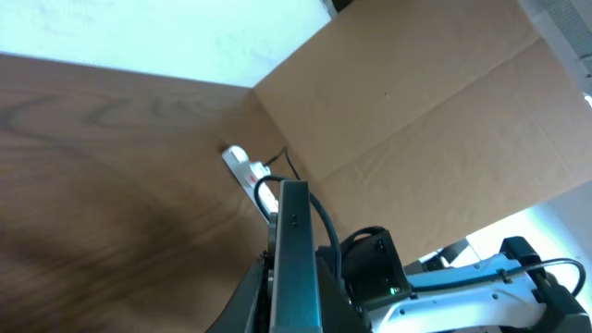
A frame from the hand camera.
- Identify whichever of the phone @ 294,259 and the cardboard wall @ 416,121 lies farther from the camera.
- It's the cardboard wall.
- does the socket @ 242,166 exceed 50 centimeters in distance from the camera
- Yes.
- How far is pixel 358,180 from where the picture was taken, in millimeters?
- It's roughly 1036 millimeters from the lens.
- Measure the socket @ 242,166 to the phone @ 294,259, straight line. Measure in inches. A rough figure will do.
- My estimate is 24 inches.
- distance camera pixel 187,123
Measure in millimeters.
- Depth: 635 millimeters.
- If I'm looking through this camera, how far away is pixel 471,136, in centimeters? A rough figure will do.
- Maybe 89 centimeters.
